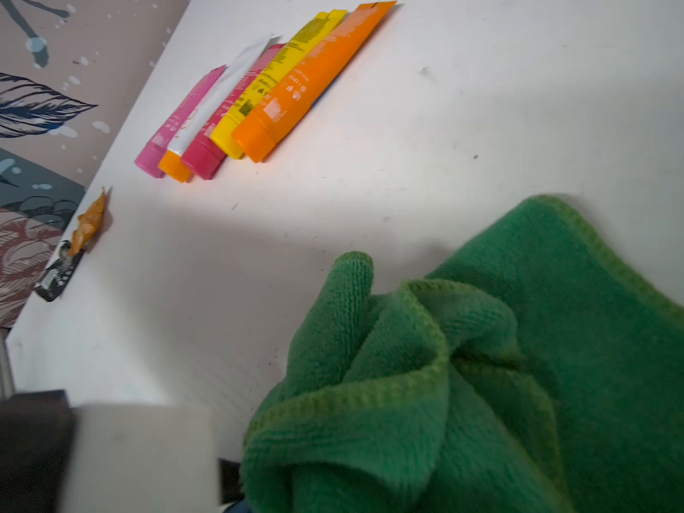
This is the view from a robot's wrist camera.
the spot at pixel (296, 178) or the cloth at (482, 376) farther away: the spot at pixel (296, 178)
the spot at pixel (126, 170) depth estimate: 35.8 centimetres
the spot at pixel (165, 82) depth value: 41.7 centimetres
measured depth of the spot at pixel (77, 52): 46.0 centimetres
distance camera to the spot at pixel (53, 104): 45.7 centimetres
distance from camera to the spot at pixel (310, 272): 15.6 centimetres
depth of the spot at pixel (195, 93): 28.8 centimetres
